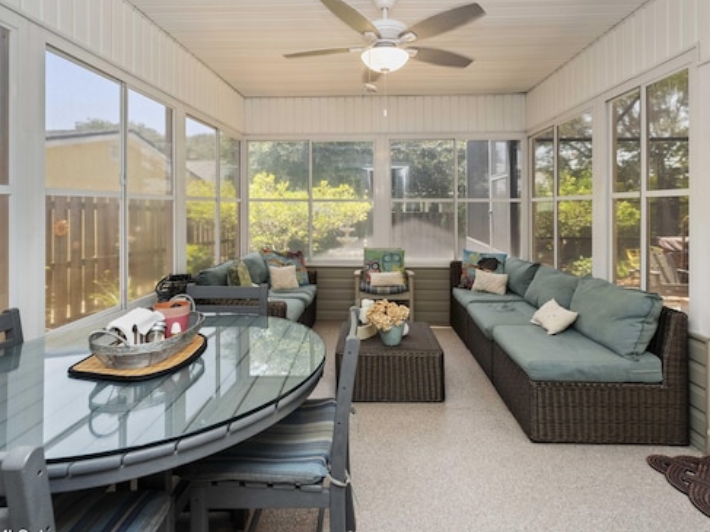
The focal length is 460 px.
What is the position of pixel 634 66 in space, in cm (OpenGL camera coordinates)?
(208, 148, -331)

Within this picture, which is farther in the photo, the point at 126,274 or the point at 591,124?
the point at 591,124

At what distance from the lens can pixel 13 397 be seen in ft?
4.76

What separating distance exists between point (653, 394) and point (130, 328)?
281 cm

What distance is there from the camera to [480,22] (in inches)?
138

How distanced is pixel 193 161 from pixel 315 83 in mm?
1703

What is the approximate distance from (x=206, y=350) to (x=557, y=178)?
14.0 feet

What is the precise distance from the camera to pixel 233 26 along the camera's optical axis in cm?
364

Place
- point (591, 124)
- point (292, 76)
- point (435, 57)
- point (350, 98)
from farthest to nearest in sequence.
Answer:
point (350, 98) → point (292, 76) → point (591, 124) → point (435, 57)

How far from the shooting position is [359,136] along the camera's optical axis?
5.91 meters

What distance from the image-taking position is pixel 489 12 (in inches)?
130

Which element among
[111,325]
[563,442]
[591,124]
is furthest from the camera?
[591,124]

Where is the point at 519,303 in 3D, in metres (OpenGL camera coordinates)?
(1.63, -0.37, -4.51)

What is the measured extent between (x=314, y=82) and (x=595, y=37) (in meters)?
2.87

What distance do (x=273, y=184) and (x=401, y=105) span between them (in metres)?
1.96

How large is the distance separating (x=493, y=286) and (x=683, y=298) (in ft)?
7.22

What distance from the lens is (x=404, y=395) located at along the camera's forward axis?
11.0 feet

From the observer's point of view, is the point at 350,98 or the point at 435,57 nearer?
the point at 435,57

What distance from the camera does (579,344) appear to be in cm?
305

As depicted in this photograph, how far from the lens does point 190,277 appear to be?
4039 millimetres

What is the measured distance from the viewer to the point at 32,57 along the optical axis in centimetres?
244

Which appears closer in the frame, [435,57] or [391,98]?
[435,57]

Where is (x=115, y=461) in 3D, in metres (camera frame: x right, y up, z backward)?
(-0.57, -0.47, -1.13)
